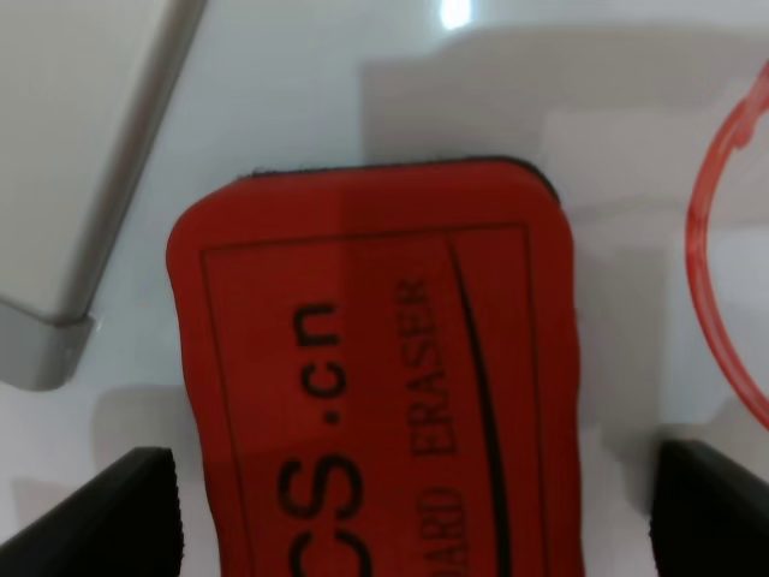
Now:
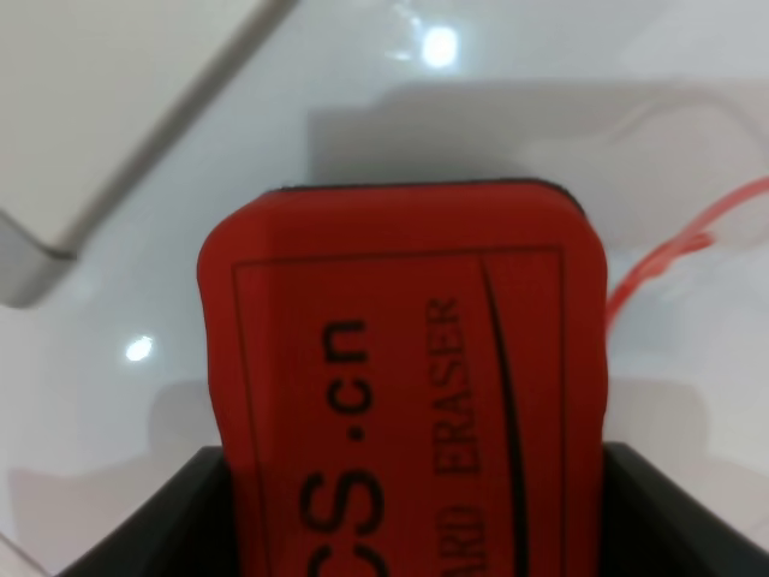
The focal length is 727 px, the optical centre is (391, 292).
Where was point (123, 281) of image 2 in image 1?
[144, 331]
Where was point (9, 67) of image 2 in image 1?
out of view
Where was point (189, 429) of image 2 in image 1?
hidden
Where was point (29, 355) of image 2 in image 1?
[77, 435]
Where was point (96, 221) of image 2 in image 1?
[95, 274]
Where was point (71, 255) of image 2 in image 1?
[82, 318]
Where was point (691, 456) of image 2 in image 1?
out of view
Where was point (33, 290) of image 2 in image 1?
[56, 366]
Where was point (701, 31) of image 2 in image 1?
out of view
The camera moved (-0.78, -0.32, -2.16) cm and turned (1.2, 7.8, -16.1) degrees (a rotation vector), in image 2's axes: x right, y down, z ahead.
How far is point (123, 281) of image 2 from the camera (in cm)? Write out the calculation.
Match in image 1: (144, 331)
Lens distortion: small
With the camera's turn undone = (144, 331) rotated by (-1.2, -7.8, 16.1) degrees = (25, 260)
Shift in x = 25 − 123 = -98 px
Pixels from centre = 25 − 391 = -366 px
Depth = (focal length × move right − pixels from centre × move ahead) / shift = (727 × (-0.78) − (-366) × (-2.16)) / (-98) = (-567.06 − 790.56) / (-98) = -1357.62 / (-98) = 13.9 cm
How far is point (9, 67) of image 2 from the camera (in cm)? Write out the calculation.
Match in image 1: out of view, so can't triangulate
Estimated depth ≈ 12.5 cm
